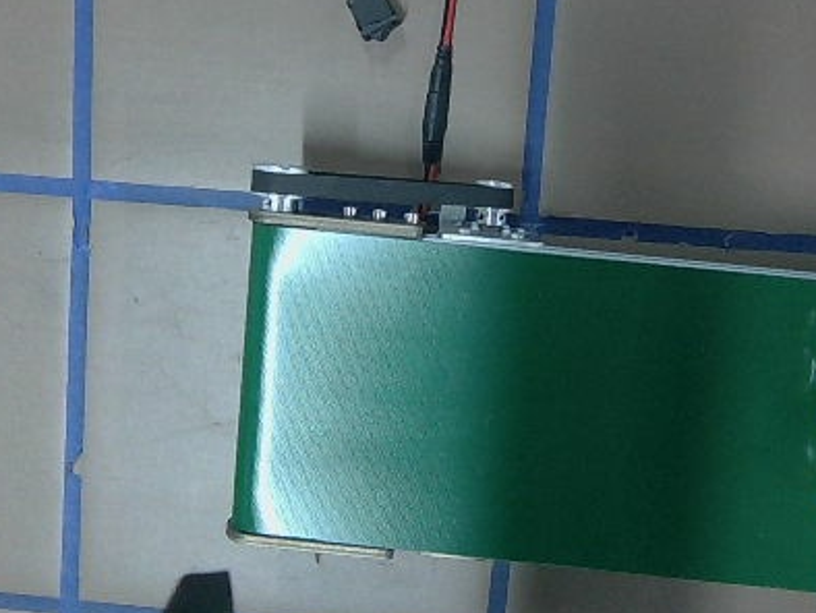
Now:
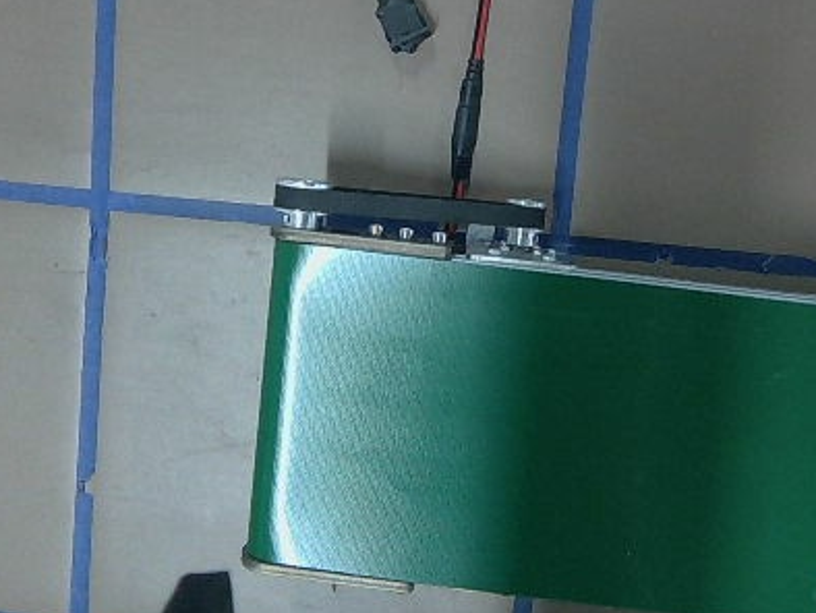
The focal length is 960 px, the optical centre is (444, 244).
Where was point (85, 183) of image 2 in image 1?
[67, 172]
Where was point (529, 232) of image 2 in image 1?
[497, 212]
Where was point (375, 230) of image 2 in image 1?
[349, 212]
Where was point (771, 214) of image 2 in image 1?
[731, 191]
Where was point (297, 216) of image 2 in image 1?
[273, 200]
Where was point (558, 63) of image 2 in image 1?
[524, 48]
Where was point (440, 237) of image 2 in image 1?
[411, 217]
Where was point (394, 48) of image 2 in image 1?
[365, 36]
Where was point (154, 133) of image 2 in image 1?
[133, 123]
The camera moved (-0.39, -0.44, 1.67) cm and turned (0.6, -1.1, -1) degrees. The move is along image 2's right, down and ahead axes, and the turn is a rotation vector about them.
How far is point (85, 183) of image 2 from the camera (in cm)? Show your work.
Same point in image 1: (67, 172)
Lens distortion: small
Without the rotation = (67, 172) rotated by (-0.6, 1.1, 1) degrees = (90, 176)
Shift in y = 176 - 183 = -7 px, too small to triangulate
Depth ≈ 49.9 cm
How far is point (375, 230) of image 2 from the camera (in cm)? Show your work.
Same point in image 1: (349, 212)
Lens distortion: small
Without the rotation = (349, 212) rotated by (-0.6, 1.1, 1) degrees = (368, 221)
Shift in y = 221 - 230 = -9 px, too small to triangulate
Depth ≈ 43.0 cm
